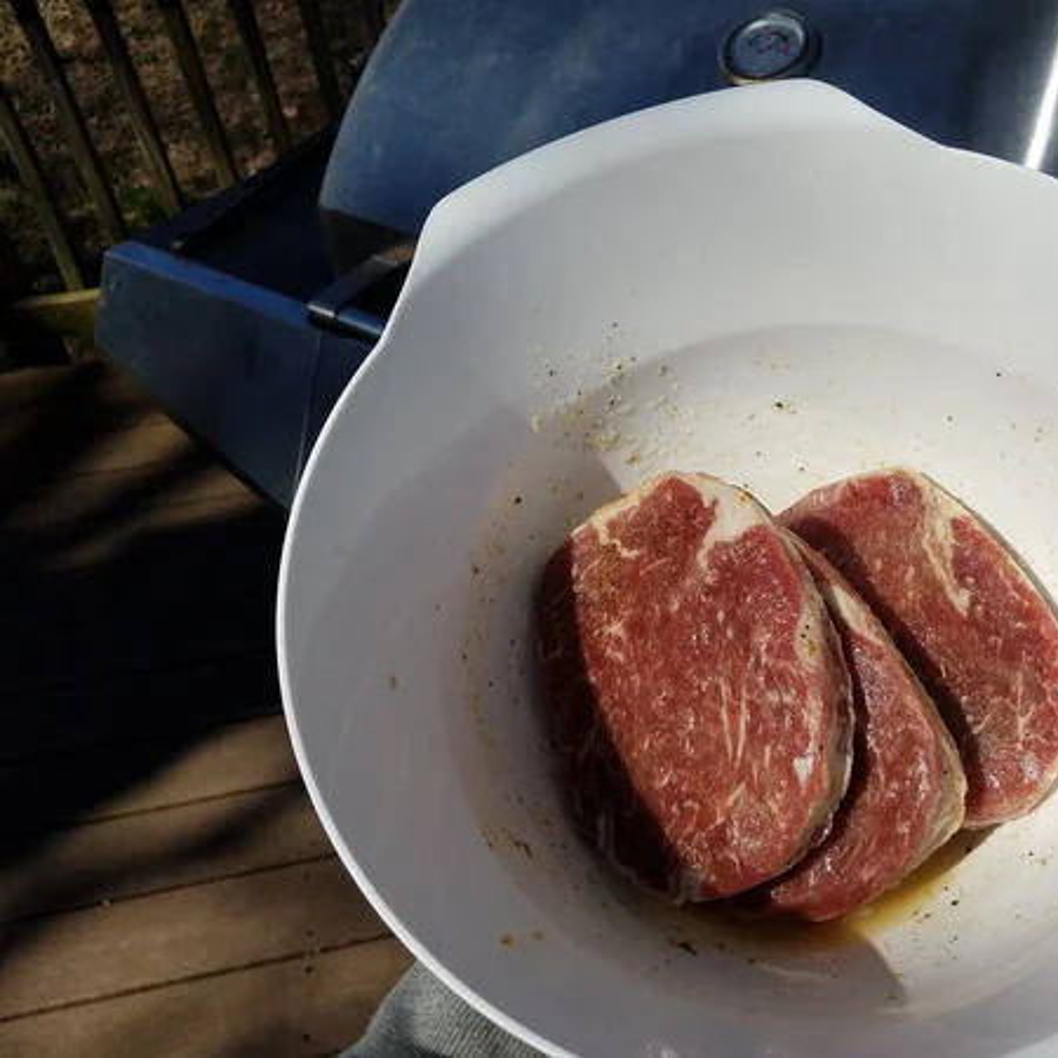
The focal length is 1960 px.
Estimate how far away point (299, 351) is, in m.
0.611
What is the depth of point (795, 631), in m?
0.520
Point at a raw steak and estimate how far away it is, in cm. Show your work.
Pixel: (694, 687)
Opposite edges: (652, 480), (732, 894)
Size in pixels = sqrt((732 - 652)**2 + (894 - 480)**2) = 422 px
Physical size ~ 11.5 cm
Distance from the camera = focal length * physical size / size in pixels = 1960 * 11.5 / 422 = 53.4 cm
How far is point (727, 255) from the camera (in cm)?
55.6
